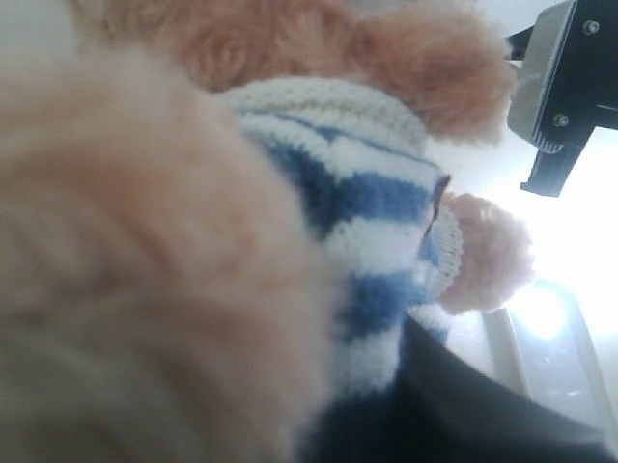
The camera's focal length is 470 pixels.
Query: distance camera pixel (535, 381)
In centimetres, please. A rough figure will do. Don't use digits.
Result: Forty-five centimetres
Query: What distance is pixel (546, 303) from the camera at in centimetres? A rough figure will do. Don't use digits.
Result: Fifty-three centimetres
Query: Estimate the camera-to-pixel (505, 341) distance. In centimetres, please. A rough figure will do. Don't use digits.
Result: Forty-five centimetres
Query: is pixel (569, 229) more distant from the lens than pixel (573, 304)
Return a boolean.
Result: True
